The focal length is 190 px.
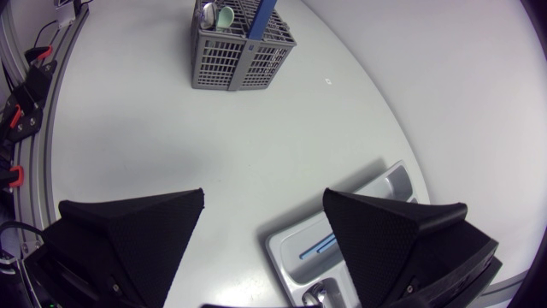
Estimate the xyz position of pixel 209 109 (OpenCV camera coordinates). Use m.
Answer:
(-0.091, -0.057, 0.304)

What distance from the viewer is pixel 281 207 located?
0.277m

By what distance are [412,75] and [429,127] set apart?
17.6cm

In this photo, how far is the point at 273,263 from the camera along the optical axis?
0.213m

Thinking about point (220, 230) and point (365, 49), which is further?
point (365, 49)

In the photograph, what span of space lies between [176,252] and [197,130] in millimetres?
229

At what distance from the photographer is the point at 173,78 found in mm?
301

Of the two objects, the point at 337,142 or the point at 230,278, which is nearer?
the point at 230,278

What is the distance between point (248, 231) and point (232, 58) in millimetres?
247

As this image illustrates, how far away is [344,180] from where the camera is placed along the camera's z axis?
0.347 meters

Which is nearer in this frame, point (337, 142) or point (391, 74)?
point (337, 142)

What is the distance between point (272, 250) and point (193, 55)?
0.327 meters

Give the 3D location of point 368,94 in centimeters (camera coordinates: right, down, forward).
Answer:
(32.5, -15.6, 53.8)

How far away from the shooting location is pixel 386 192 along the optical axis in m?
0.379

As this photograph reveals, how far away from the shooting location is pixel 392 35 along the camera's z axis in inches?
18.94

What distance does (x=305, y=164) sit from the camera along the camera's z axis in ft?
1.071

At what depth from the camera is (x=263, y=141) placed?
0.315 metres
